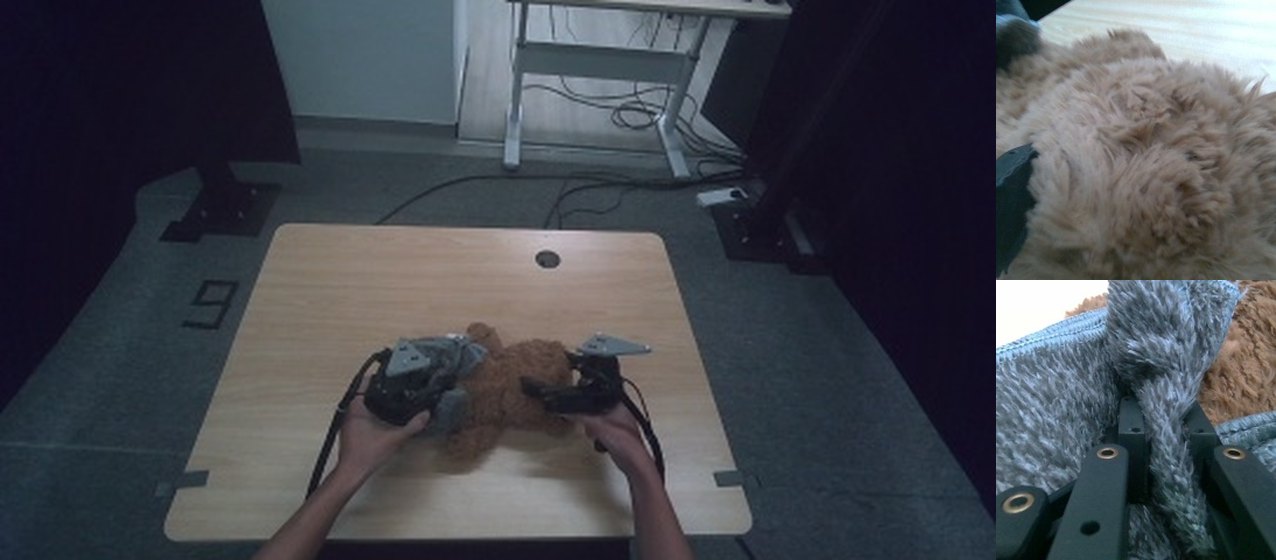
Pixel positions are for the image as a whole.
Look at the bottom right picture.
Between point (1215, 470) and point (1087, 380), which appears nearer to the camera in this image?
point (1215, 470)

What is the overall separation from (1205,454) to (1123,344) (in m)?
0.051

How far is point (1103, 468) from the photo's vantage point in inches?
2.79

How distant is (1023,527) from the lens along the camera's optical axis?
0.054 meters

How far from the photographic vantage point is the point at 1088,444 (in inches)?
4.32

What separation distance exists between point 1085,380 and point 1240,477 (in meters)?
0.077

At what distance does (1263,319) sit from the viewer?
17.9 cm

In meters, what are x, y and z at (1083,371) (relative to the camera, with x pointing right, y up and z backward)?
(-0.024, 0.022, -0.116)

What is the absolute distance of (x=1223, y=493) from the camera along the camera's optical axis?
69 mm

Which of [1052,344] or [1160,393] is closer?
[1160,393]

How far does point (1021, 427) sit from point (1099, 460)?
0.147 feet

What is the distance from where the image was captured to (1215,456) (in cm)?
7.5

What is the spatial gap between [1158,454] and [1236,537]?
0.034m

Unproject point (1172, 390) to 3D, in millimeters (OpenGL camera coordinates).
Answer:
(13, 11, -93)

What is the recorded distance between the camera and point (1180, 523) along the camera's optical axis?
79 millimetres

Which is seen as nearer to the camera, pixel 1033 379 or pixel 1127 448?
pixel 1127 448

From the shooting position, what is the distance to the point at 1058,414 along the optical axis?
10.6cm
